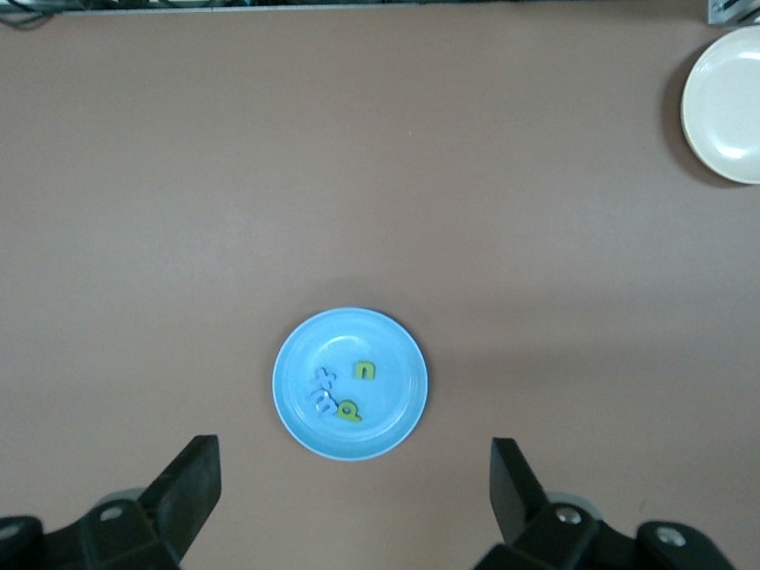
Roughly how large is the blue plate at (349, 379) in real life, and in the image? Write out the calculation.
True span ~ 19.8 cm
Opposite edges: (273, 384), (426, 384)
Span in pixels = 426 - 273 = 153 px
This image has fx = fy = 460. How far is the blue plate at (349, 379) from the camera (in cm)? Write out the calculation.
Depth = focal length * true span / span in pixels = 460 * 19.8 / 153 = 59.5 cm
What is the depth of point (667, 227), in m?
0.616
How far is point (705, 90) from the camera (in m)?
0.596
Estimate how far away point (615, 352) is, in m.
0.621
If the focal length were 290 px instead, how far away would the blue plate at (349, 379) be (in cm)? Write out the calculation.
Depth = focal length * true span / span in pixels = 290 * 19.8 / 153 = 37.5 cm
